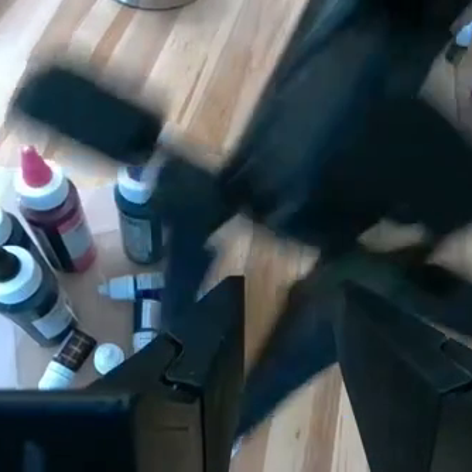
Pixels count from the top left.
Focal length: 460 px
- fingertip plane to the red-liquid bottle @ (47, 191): 149 millimetres
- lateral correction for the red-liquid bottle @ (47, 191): left
